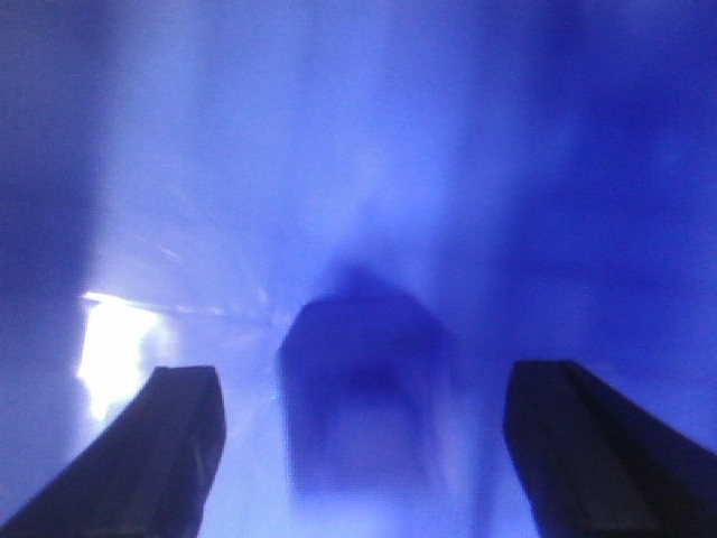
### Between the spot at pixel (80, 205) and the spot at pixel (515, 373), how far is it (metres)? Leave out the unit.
0.174

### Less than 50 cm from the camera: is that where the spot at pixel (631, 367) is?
Yes.

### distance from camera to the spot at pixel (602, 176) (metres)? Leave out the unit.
0.224

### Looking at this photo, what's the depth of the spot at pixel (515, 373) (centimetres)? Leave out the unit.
10.6

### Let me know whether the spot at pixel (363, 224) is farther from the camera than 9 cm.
Yes.

